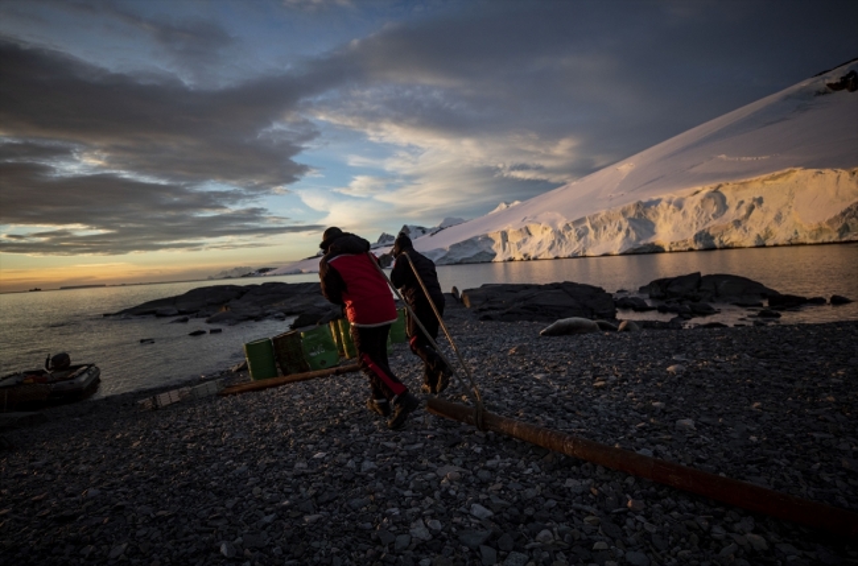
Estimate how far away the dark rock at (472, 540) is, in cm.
324.0
